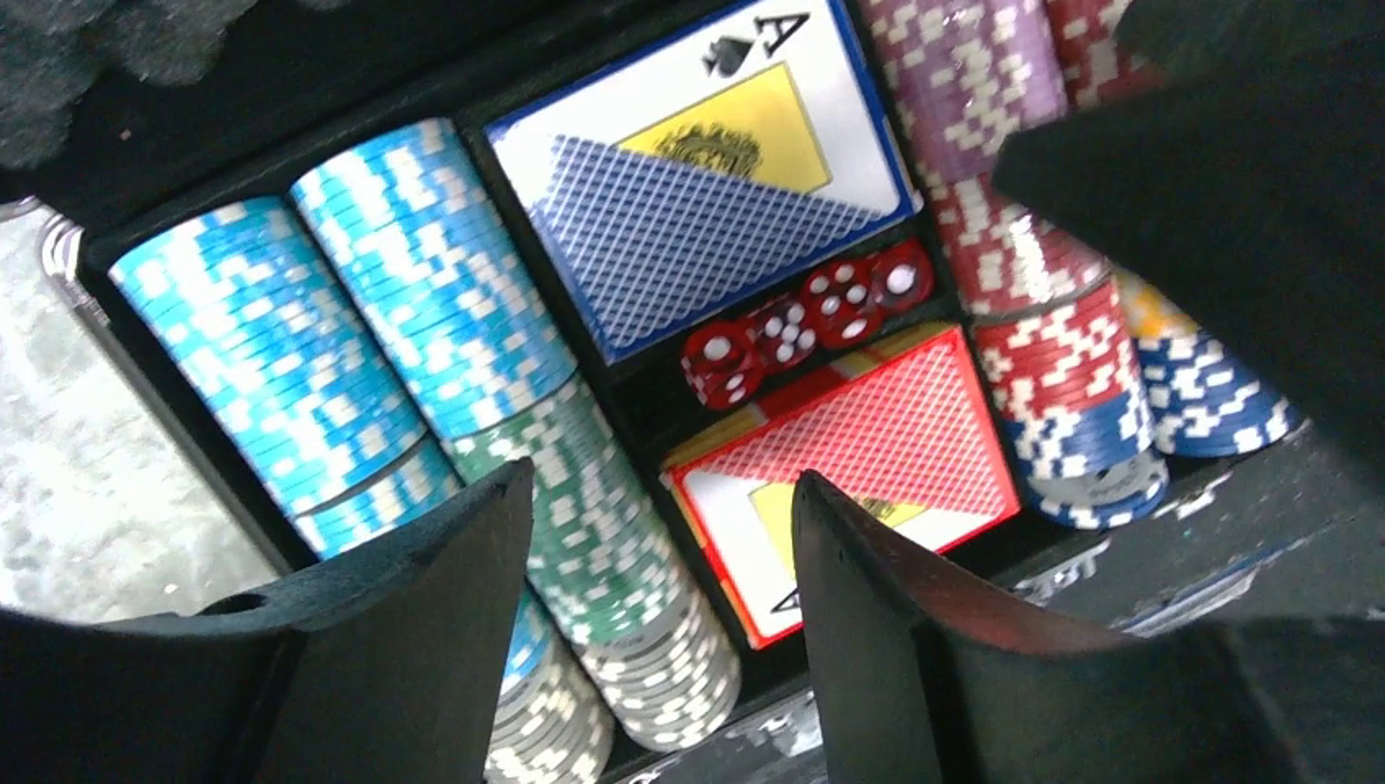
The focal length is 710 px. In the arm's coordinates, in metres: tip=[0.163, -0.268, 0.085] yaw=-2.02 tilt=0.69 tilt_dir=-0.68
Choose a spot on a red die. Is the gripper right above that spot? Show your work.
Red die: pixel (724, 368)
Going straight down, the gripper lands at: (636, 421)
Gap right in the image ≈ 0.023 m
Gap up in the image ≈ 0.016 m
Image right, in the arm's axes = (cos(yaw), sin(yaw)) = (cos(-2.02), sin(-2.02)) = (-0.434, -0.901)
Image up, in the arm's axes = (-sin(yaw), cos(yaw)) = (0.901, -0.434)
Move = gap right · image right + gap up · image up = 0.023 · (-0.434, -0.901) + 0.016 · (0.901, -0.434) = (0.004, -0.028) m
New position = tip + move = (0.163, -0.268) + (0.004, -0.028) = (0.167, -0.296) m
Distance to move = √(0.004² + (-0.028)²) = 0.028 m
Lined up (within 0.02 m)? 0.028 ≥ 0.02, so no
